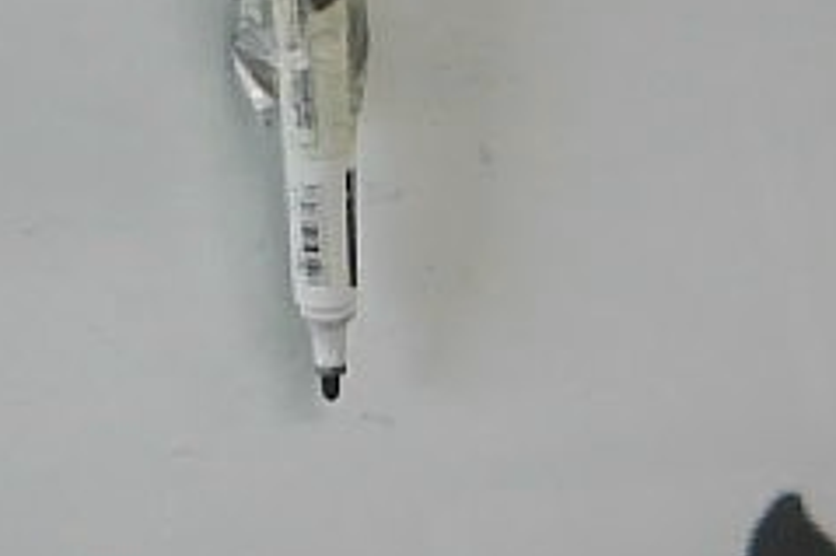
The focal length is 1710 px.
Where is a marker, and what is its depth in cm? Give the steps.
Position in the image: (302, 8)
Opposite edges: (246, 90), (362, 90)
Size in pixels = 362 - 246 = 116 px
Actual size: about 2.4 cm
Distance = focal length * actual size / size in pixels = 1710 * 2.4 / 116 = 35.4 cm
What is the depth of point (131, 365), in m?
0.399
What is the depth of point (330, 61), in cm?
34.8
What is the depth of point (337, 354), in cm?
38.3
